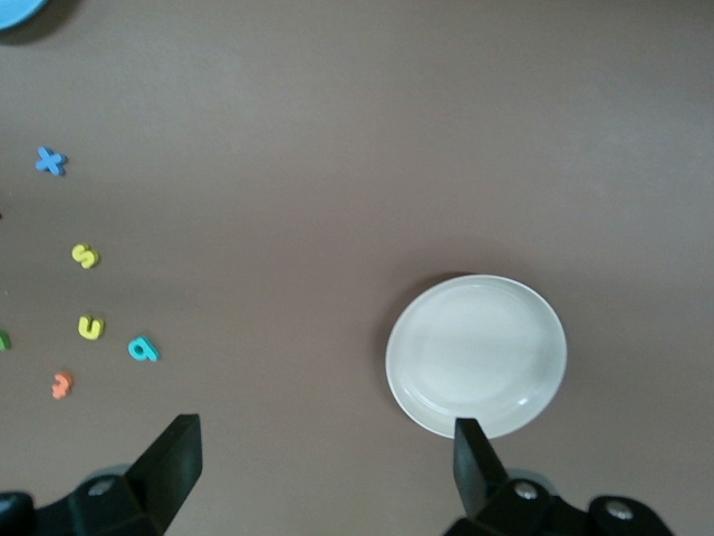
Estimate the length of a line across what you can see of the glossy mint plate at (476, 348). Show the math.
Physical size ≈ 19.8 cm
Edges: (386, 356), (566, 356)
Size in the image = 566 − 386 = 180 px
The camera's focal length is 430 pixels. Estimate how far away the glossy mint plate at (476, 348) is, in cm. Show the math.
Depth = focal length × physical size / size in the image = 430 × 19.8 / 180 = 47.3 cm
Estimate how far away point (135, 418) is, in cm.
52.6
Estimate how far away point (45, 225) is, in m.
0.470
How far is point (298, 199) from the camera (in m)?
0.459
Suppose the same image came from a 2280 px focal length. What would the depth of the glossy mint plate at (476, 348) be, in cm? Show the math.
Depth = focal length × physical size / size in the image = 2280 × 19.8 / 180 = 250.8 cm
